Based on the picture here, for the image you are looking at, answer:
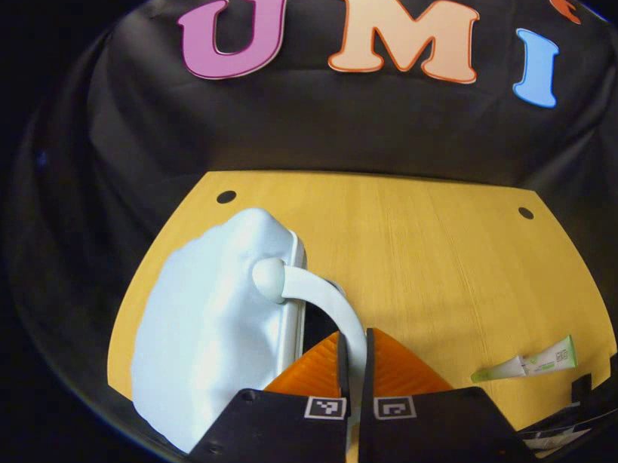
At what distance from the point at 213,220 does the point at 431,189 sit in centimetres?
58.0

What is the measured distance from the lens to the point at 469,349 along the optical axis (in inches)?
11.29

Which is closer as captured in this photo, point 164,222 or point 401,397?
point 401,397

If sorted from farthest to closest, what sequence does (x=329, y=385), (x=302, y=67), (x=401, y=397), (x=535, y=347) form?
1. (x=302, y=67)
2. (x=535, y=347)
3. (x=329, y=385)
4. (x=401, y=397)

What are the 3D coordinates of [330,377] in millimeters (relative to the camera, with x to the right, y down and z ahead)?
(6, 74, 90)

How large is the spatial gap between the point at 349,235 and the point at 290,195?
0.208 metres

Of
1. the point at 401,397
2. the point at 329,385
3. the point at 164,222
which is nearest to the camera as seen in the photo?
the point at 401,397

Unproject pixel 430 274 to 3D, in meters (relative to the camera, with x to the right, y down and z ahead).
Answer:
(0.225, 0.095, 0.405)

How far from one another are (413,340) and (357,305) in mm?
116

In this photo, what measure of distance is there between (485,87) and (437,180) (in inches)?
13.48

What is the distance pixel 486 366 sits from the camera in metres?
0.254

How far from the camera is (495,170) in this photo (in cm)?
52.9

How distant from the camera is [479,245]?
0.434 m

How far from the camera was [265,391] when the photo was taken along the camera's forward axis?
0.243 feet

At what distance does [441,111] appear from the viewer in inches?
17.53

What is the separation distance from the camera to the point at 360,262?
44.7 centimetres

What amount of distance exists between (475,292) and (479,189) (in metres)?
0.395

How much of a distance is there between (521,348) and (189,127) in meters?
0.976

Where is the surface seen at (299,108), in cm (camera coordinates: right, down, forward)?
(-3.6, -32.8, 50.9)

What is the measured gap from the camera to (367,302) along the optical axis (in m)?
0.387

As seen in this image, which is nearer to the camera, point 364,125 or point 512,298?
point 512,298

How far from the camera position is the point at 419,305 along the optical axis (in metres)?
0.364

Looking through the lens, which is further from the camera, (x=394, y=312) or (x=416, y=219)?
(x=416, y=219)
